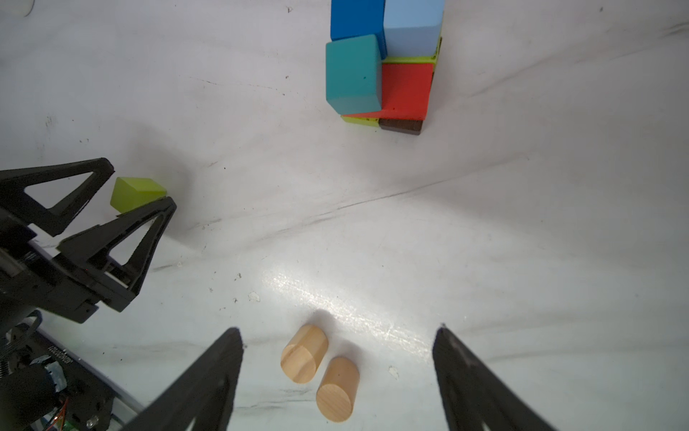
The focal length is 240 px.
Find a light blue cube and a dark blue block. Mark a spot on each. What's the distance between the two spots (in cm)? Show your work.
Light blue cube: at (412, 21), depth ≈ 12.4 cm
Dark blue block: at (355, 15), depth ≈ 13.2 cm
Offset across the image ≈ 3.0 cm
Depth offset = 13.2 - 12.4 = 0.8 cm
Straight-line distance = √(offset across the image² + depth offset²) = √(3.0² + 0.8²) = 3.1 cm
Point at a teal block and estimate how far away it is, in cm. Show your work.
Location: (352, 56)
Edge pixels: (326, 74), (381, 74)
Size in pixels = 381 - 326 = 55 px
Real size ≈ 3.1 cm
Depth = focal length · real size / size in pixels = 240 · 3.1 / 55 = 13.5 cm
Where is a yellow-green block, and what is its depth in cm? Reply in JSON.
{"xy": [135, 192], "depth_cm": 23.1}
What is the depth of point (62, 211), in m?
0.225
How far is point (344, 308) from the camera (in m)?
0.206
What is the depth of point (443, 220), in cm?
18.0
